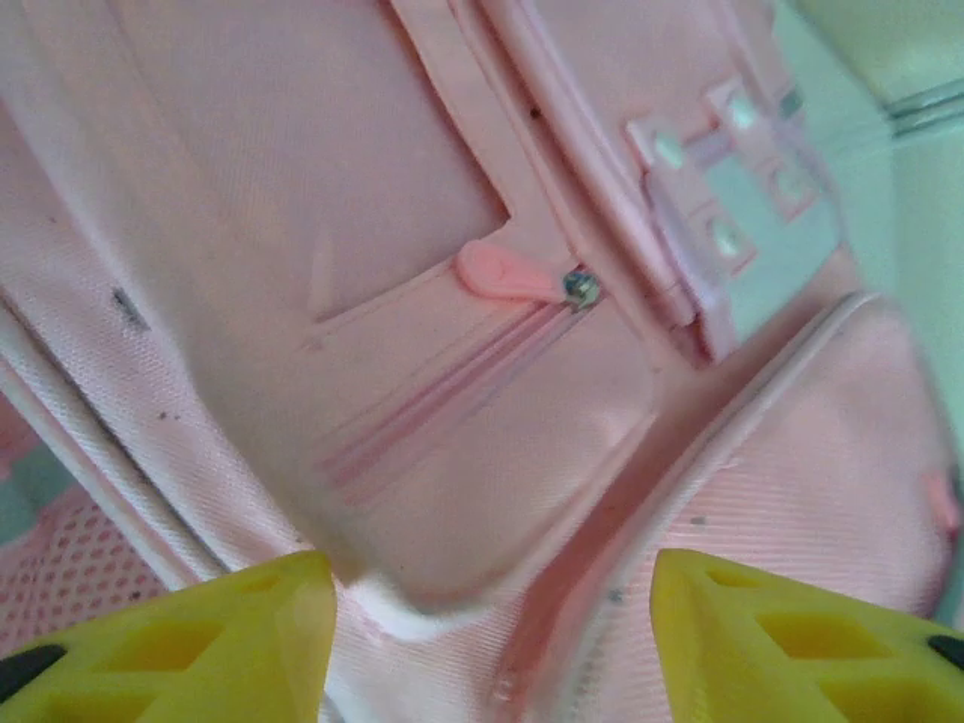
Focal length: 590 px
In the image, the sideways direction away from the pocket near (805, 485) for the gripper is left.
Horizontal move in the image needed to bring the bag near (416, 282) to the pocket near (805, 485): right.
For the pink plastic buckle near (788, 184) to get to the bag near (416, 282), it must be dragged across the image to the left.
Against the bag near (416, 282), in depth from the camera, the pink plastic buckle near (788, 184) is farther.
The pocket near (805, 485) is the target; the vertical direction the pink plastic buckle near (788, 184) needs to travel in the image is down.
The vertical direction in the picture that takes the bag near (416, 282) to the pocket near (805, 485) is down.
